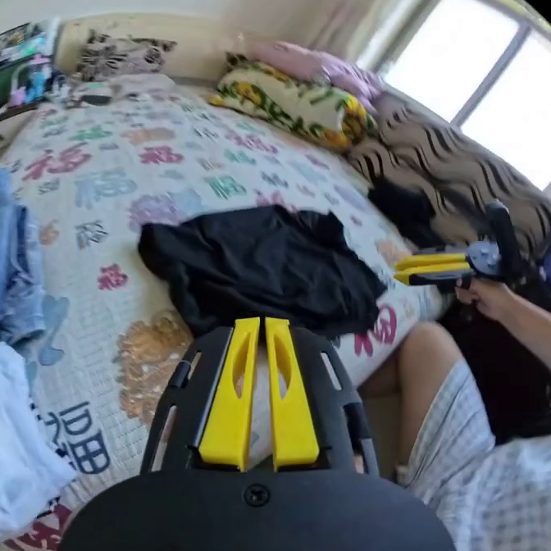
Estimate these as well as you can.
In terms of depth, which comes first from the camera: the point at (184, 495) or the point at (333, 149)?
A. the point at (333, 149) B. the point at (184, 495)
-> B. the point at (184, 495)
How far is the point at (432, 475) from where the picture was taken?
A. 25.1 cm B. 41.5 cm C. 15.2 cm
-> A. 25.1 cm
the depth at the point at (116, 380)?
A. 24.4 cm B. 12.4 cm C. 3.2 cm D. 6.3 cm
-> A. 24.4 cm
